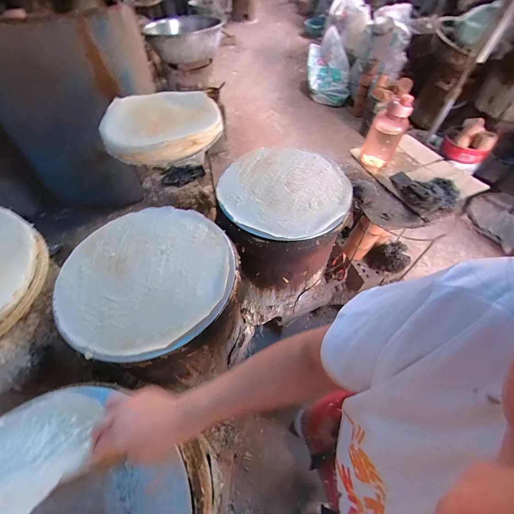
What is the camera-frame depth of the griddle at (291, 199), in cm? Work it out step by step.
Edges: (215, 194), (352, 194)
True span across the view ≈ 38.1 cm
Apparent span = 352 − 215 = 137 px
Focal length ≈ 280 px
Distance from the camera = focal length × true span / apparent span = 280 × 38.1 / 137 = 77.9 cm
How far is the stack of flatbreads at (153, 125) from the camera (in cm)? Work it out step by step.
Edges: (100, 136), (222, 122)
True span across the view ≈ 40.4 cm
Apparent span = √((222 − 100)² + (136 − 122)²) = 123 px
Distance from the camera = focal length × true span / apparent span = 280 × 40.4 / 123 = 92.0 cm
